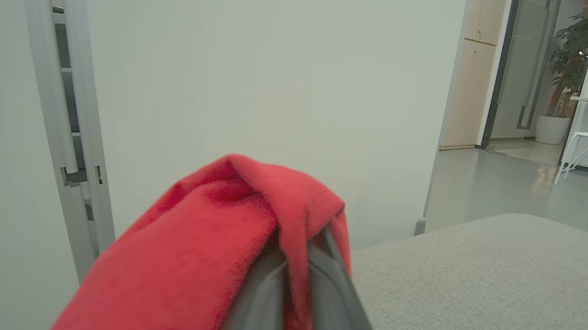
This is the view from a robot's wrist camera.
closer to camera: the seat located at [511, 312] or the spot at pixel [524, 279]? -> The seat located at [511, 312].
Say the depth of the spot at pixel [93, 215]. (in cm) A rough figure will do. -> 59 cm.
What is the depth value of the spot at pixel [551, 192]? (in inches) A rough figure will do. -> 96 in.
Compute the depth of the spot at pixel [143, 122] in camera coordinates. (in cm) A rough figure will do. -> 59 cm.
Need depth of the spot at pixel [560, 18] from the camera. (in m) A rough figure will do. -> 3.99 m.
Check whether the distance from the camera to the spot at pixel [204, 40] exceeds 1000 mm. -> No.
